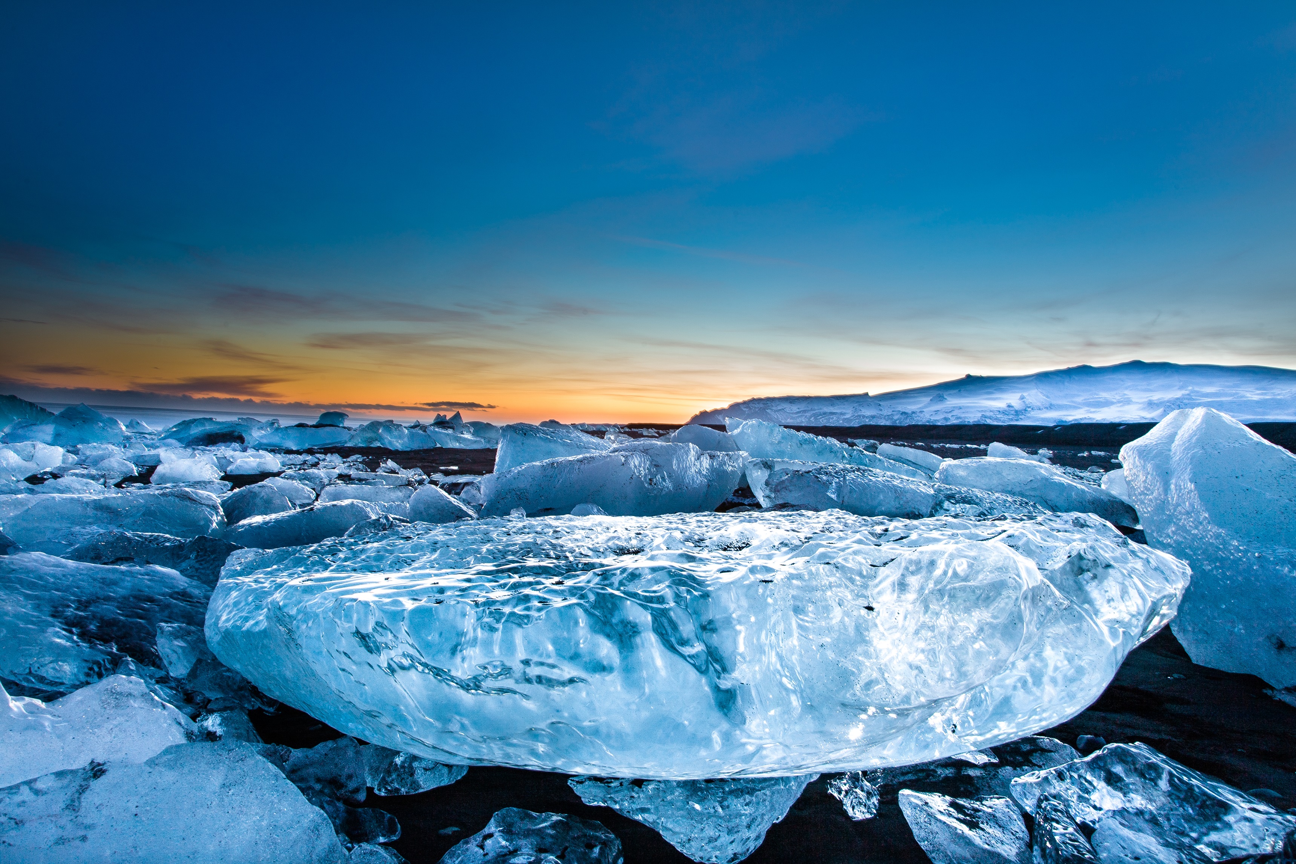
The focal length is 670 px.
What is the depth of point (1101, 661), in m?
0.89
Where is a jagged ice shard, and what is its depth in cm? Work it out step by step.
Pixel: (696, 635)
Edges: (214, 643), (1171, 612)
Apparent size = √((1171 − 214)² + (643 − 612)²) = 958 px
Physical size ≈ 115.0 cm
Depth = focal length × physical size ÷ apparent size = 670 × 115.0 ÷ 958 = 80.4 cm
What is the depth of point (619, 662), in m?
0.77
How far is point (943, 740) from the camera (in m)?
0.88
